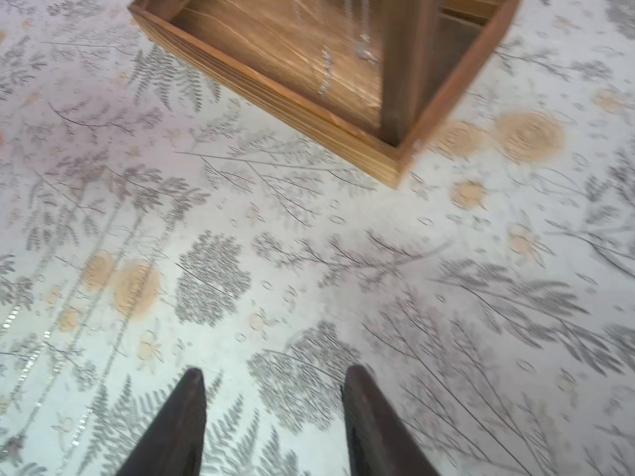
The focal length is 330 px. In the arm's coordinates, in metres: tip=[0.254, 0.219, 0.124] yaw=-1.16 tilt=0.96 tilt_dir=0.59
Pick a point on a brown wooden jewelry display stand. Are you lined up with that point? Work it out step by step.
Brown wooden jewelry display stand: pixel (280, 2)
Where the gripper would land if it went straight down: (322, 387)
Gap right in the image: about -0.020 m
Gap up in the image: about 0.314 m
Image right, in the arm's axes = (cos(yaw), sin(yaw)) = (cos(-1.16), sin(-1.16)) = (0.399, -0.917)
Image up, in the arm's axes = (-sin(yaw), cos(yaw)) = (0.917, 0.399)
Move = gap right * image right + gap up * image up = -0.020 * (0.399, -0.917) + 0.314 * (0.917, 0.399) = (0.280, 0.144) m
New position = tip + move = (0.254, 0.219) + (0.280, 0.144) = (0.534, 0.363) m
Distance to move = sqrt(0.280^2 + 0.144^2) = 0.315 m
Lined up (within 0.02 m)? 0.315 >= 0.02, so no
